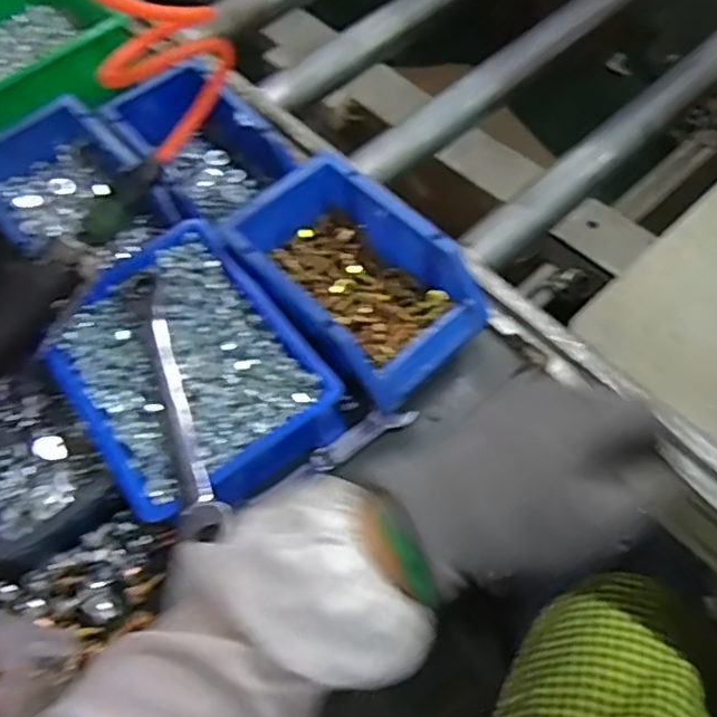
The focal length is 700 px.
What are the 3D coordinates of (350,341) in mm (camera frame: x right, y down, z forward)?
(-5, -11, 460)

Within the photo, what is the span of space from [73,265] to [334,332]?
0.599 ft

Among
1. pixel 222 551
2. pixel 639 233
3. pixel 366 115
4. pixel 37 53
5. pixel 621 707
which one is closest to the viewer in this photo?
pixel 222 551

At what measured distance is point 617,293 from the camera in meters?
0.557

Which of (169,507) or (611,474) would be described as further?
(169,507)

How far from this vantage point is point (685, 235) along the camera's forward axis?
22.85 inches

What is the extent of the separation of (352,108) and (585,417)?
2.797 feet

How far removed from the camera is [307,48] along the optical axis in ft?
3.517

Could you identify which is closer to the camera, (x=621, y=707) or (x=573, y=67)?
(x=621, y=707)

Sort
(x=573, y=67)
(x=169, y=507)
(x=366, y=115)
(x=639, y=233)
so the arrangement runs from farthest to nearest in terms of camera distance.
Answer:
(x=573, y=67) > (x=366, y=115) > (x=639, y=233) > (x=169, y=507)

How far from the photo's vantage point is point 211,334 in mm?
509

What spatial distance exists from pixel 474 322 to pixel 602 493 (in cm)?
23.9

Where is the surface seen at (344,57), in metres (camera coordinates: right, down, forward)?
(-0.015, -0.325, 0.762)

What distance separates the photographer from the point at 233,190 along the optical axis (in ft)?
1.996

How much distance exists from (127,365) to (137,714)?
0.918ft

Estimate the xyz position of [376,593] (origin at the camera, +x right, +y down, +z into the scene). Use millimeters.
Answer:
(7, 88, 261)

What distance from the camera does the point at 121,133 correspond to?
0.580m

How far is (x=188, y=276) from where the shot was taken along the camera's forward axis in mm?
522

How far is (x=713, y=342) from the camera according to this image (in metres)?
0.532

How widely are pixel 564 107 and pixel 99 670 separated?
1729 mm

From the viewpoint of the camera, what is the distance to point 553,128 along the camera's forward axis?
5.674ft

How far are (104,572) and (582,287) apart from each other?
0.595m

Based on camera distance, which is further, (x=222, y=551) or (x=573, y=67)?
(x=573, y=67)
